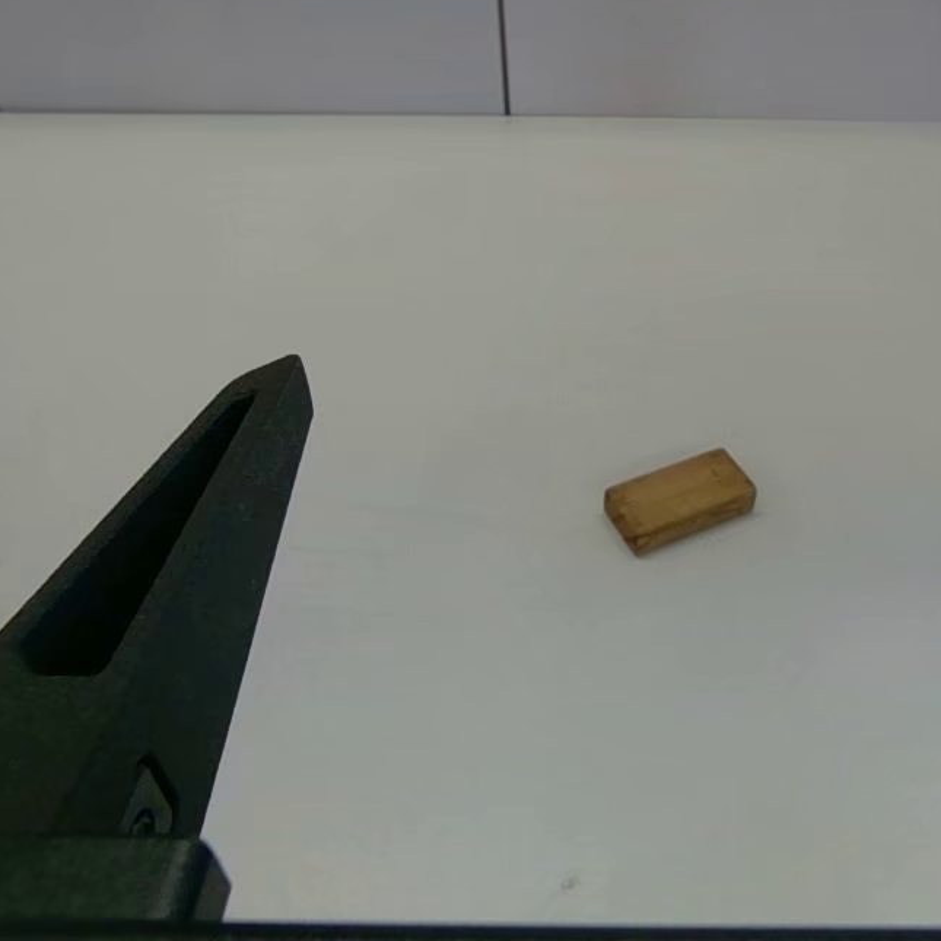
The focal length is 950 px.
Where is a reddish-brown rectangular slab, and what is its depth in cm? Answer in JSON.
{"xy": [677, 498], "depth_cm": 40.2}
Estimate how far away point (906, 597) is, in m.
0.38
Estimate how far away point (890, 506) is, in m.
0.42
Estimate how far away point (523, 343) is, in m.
0.51
